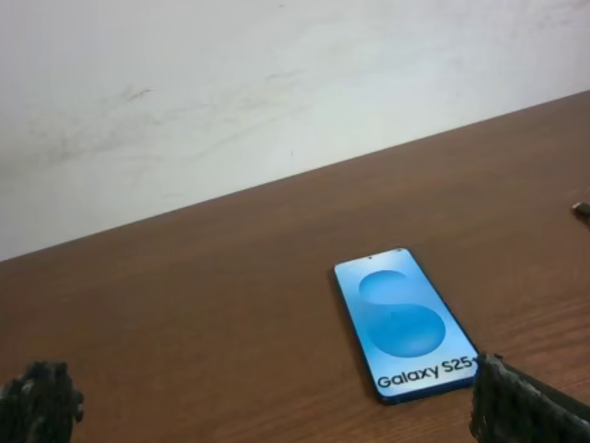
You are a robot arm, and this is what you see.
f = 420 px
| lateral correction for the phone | right |
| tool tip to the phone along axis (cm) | 16.4 |
